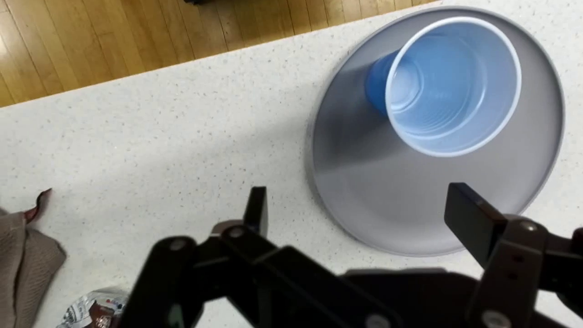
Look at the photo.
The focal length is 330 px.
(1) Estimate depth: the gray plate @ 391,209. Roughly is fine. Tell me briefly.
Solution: Approximately 376 millimetres.
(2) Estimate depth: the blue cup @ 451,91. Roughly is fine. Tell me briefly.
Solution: Approximately 290 millimetres.
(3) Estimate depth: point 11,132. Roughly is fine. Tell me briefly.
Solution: Approximately 333 millimetres.
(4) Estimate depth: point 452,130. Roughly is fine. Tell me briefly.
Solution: Approximately 261 millimetres.
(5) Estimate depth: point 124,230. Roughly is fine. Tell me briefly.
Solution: Approximately 370 millimetres.
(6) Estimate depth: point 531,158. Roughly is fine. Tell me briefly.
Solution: Approximately 363 millimetres.
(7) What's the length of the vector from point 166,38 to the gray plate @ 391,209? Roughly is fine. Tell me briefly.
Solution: It comes to 1018 millimetres.
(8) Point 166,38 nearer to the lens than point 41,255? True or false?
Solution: False
